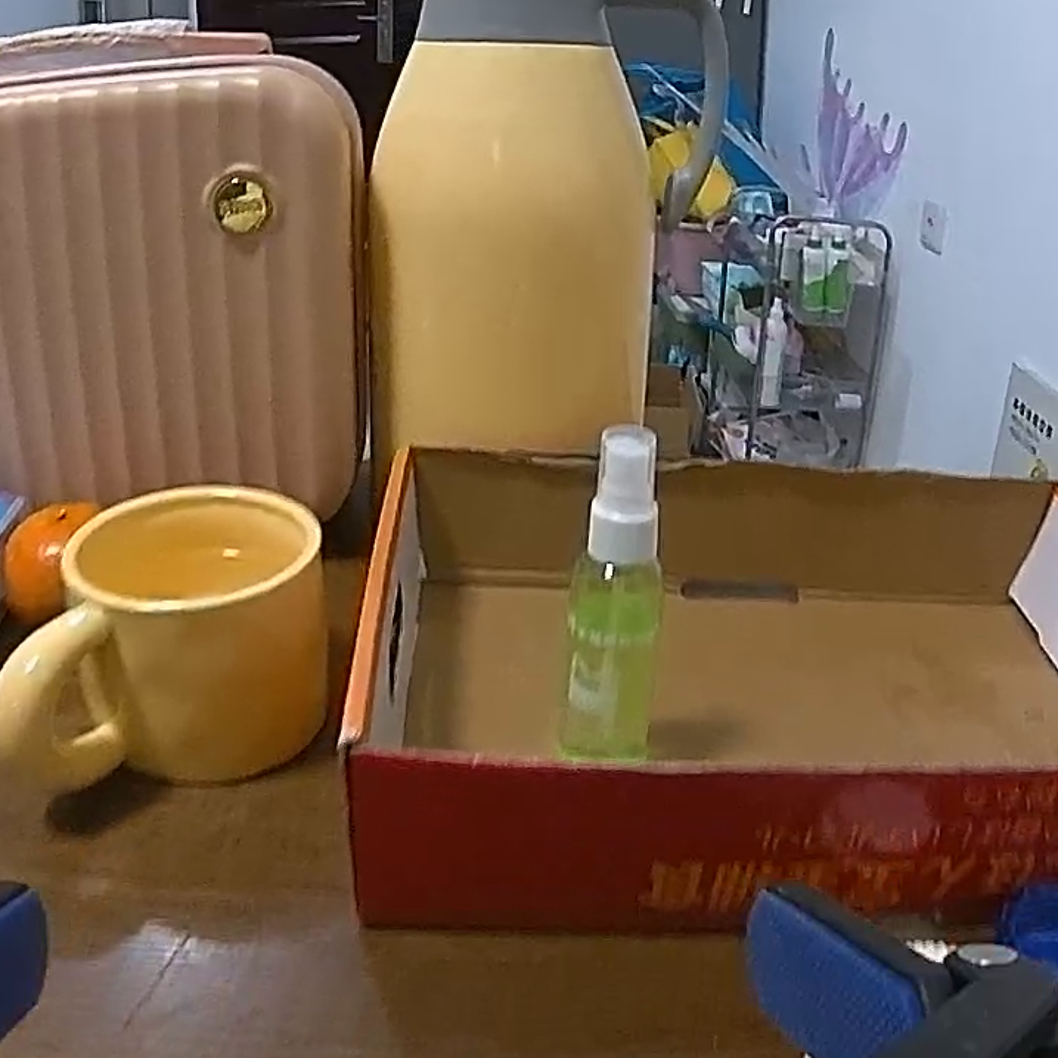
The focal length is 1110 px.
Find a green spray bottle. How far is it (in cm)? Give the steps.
Location: (613, 611)
Opposite edges: (571, 589), (662, 598)
Size in the image = sqrt((662 - 571)^2 + (598 - 589)^2) = 91 px
Physical size ≈ 3.0 cm
Distance = focal length * physical size / size in the image = 1110 * 3.0 / 91 = 36.6 cm
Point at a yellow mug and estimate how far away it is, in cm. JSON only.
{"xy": [192, 655], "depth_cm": 36.5}
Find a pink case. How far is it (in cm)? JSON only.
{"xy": [52, 301], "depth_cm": 46.8}
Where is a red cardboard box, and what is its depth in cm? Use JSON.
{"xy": [819, 832], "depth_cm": 29.8}
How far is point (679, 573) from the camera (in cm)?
50.9
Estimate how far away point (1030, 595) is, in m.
0.48
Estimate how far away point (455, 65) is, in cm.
44.1
